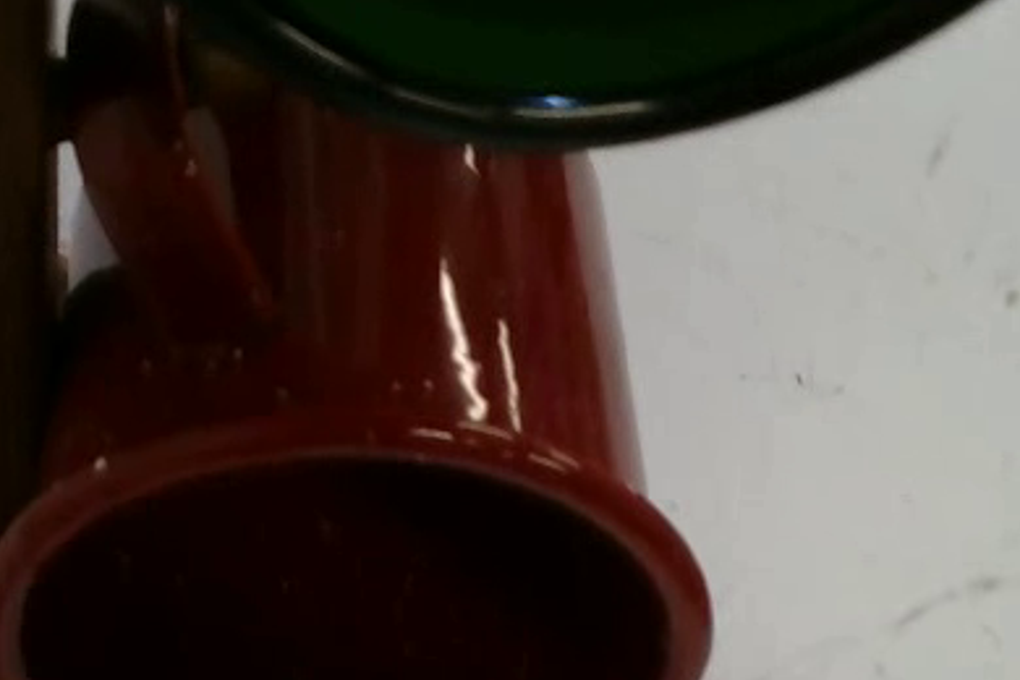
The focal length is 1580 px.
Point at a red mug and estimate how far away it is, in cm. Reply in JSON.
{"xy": [341, 568], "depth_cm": 27.3}
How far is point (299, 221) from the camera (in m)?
0.204
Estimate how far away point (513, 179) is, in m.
0.225
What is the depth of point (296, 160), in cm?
20.9
